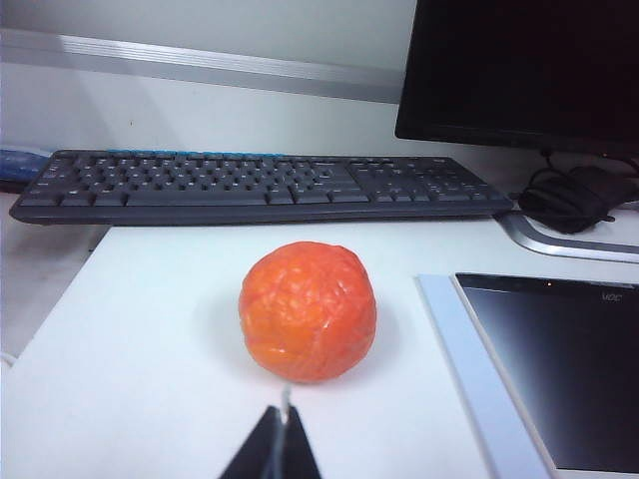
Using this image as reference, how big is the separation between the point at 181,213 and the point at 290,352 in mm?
199

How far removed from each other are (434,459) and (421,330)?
0.094 metres

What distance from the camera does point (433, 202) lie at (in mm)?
439

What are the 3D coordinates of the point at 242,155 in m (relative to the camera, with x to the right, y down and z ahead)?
(-0.094, -0.094, 0.496)

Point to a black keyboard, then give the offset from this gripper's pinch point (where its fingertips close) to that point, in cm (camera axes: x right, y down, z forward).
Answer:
[251,184], offset (-6.3, -9.1, 33.0)

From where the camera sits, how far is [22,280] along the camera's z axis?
384 mm

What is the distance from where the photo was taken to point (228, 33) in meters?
0.538

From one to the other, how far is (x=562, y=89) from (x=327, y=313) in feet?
1.028

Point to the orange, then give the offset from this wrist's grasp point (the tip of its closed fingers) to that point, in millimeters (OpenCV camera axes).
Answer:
[309,312], offset (0, -3, 123)

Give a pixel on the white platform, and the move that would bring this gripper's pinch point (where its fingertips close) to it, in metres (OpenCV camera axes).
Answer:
(151,349), offset (-0.091, 0.024, 0.163)

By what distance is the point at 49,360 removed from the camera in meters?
0.244

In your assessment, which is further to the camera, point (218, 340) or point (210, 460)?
point (218, 340)

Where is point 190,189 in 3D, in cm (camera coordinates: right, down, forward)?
(-12.2, -4.6, 40.3)

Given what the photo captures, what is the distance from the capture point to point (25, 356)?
244 millimetres

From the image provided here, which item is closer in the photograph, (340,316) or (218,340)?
(340,316)

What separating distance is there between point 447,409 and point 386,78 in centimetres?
42.8

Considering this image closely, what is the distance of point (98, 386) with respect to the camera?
9.14 inches

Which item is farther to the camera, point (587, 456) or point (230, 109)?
point (230, 109)

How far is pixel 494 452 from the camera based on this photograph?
22.1 cm

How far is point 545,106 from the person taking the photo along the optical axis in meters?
0.400
